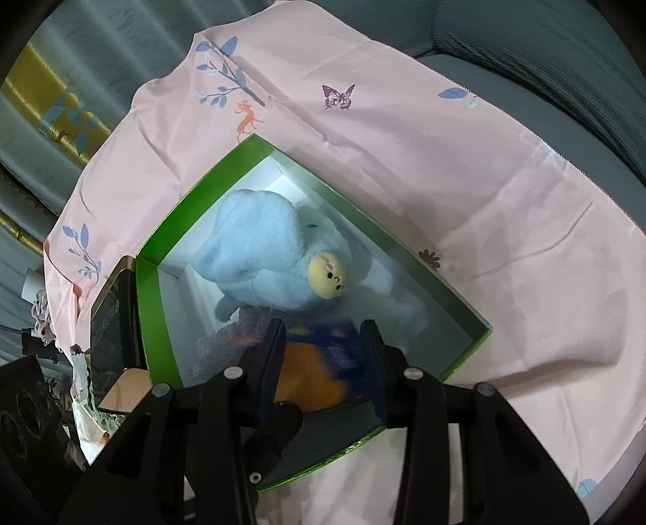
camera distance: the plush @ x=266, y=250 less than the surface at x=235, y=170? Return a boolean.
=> True
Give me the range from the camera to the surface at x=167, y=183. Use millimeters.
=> 412
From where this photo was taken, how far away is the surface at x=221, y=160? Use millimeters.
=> 232
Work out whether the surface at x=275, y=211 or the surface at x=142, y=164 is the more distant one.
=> surface at x=142, y=164
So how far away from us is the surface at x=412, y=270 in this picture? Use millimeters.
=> 134
